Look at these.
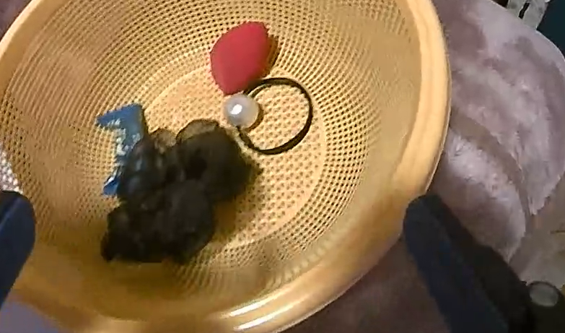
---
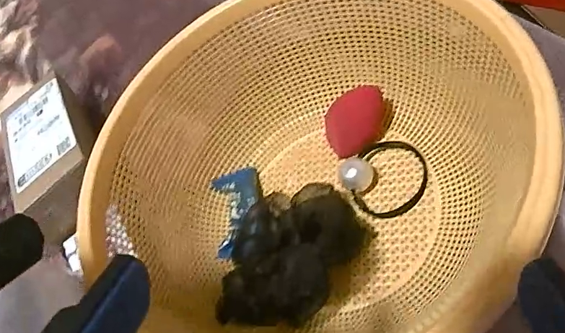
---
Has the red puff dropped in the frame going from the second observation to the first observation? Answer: No
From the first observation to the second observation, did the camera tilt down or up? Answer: Up
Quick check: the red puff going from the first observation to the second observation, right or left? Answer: Right
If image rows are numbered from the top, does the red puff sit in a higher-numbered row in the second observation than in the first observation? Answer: Yes
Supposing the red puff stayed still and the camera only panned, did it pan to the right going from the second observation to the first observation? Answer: Yes
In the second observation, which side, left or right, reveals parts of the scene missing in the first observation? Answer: Left
